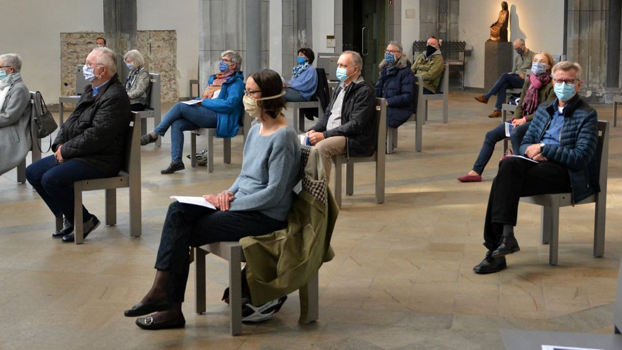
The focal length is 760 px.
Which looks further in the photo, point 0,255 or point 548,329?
point 0,255

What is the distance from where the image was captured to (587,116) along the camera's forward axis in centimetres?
471

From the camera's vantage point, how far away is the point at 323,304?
4.09 meters

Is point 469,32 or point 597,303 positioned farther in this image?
point 469,32

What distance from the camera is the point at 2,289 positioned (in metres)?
4.32

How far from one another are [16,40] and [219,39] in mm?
5373

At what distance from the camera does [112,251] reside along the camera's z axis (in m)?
5.12

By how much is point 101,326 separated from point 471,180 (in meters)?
4.64

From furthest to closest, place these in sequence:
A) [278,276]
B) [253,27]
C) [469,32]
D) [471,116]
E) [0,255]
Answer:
1. [469,32]
2. [471,116]
3. [253,27]
4. [0,255]
5. [278,276]

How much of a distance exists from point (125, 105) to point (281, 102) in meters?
1.89

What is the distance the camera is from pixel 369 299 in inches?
163

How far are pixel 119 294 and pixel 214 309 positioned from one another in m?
0.60

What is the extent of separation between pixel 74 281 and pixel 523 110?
4.50 metres

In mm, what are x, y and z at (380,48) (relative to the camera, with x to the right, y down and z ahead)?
(1859, -3347, 20219)

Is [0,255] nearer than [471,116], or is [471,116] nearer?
[0,255]

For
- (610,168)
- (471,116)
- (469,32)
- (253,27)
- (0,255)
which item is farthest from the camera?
(469,32)

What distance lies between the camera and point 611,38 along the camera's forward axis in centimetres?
1527

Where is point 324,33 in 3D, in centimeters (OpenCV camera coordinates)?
(32, -339, 1831)

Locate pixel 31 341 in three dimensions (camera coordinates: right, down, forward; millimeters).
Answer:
(-1307, 778, 3557)

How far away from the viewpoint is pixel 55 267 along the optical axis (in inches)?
187

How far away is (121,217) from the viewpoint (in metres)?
6.13

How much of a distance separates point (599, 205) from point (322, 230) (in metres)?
2.21

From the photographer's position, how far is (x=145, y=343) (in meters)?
3.53
